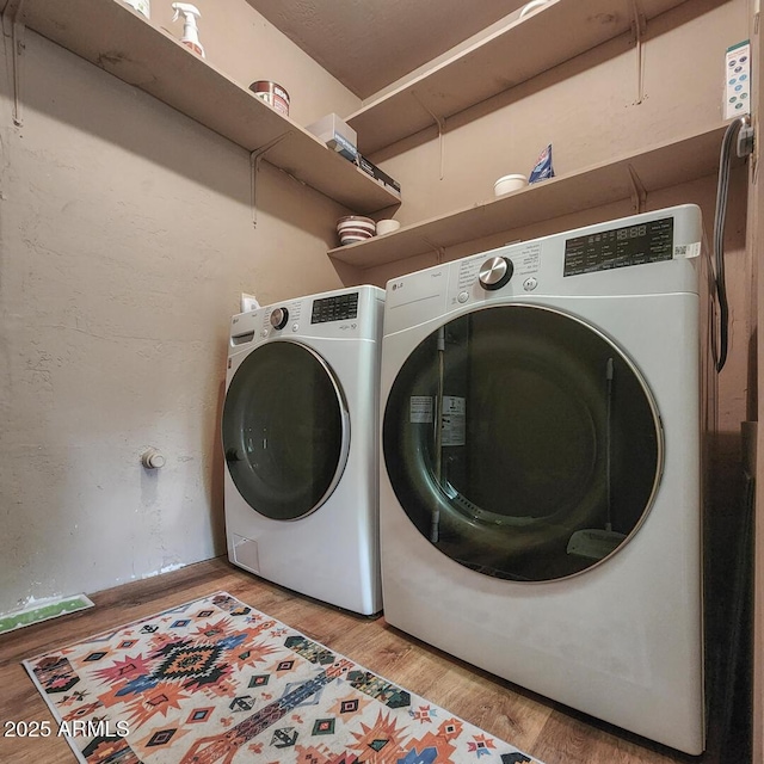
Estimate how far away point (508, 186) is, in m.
1.513
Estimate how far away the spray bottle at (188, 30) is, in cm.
133.5
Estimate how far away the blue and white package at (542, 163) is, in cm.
146.8
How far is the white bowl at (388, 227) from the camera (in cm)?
192.7
